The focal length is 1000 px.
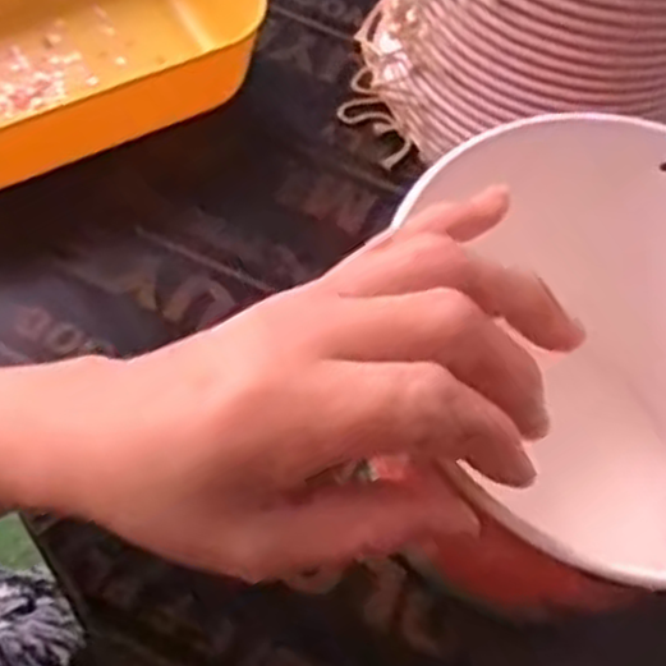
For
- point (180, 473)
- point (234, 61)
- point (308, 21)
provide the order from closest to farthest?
point (180, 473) → point (234, 61) → point (308, 21)

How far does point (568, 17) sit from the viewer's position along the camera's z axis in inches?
16.27

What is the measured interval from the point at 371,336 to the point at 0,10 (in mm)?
368

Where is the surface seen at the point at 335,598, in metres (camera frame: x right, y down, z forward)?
(0.001, 0.104, 0.398)

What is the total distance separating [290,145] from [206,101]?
5.4 centimetres

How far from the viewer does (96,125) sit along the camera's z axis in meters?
0.46

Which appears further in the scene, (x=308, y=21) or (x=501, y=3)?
(x=308, y=21)

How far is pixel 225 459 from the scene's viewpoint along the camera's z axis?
0.25m

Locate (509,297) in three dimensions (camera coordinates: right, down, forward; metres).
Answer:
(0.048, -0.010, 0.272)

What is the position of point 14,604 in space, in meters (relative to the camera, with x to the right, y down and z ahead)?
(-0.179, 0.152, 0.567)

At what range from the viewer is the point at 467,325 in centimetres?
25.6

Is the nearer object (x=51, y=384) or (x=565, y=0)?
(x=51, y=384)

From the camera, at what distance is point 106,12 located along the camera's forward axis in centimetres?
53.3

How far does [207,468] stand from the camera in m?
0.25

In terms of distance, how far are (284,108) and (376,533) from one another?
324mm

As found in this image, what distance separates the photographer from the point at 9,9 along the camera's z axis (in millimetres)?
521

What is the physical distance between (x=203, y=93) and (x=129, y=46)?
0.258 feet

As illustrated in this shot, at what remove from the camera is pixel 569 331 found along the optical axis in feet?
0.91

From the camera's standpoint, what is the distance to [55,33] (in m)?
0.52

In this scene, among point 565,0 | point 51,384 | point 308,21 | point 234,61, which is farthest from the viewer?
point 308,21

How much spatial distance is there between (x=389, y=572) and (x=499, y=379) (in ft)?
0.54

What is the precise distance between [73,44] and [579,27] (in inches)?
10.40
